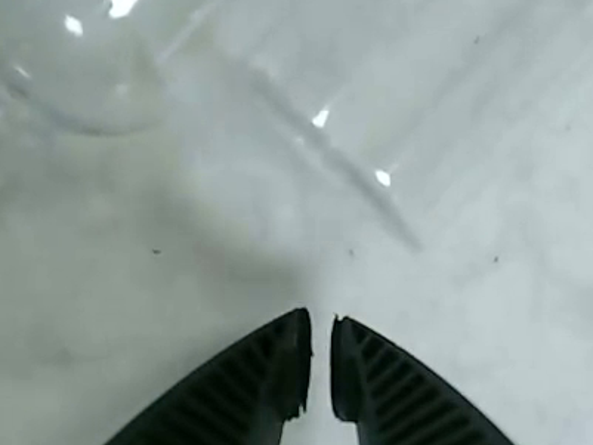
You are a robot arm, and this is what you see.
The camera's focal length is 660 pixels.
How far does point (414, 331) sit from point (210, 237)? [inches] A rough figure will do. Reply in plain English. The real-world distance between point (210, 237) and point (414, 331) is approximately 2 inches.
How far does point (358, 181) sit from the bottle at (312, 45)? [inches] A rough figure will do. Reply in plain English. The real-world distance between the bottle at (312, 45) and point (358, 181) is approximately 1 inch.
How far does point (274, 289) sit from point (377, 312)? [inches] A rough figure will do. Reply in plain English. The real-world distance between point (377, 312) and point (274, 289) is approximately 1 inch.
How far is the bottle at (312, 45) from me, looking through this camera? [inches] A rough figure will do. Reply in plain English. From the viewpoint of this photo, the bottle at (312, 45) is 6 inches away.
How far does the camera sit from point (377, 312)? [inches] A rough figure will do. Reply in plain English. Point (377, 312) has a depth from the camera of 6 inches.
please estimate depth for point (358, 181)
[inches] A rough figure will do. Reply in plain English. The camera is separated from point (358, 181) by 6 inches.
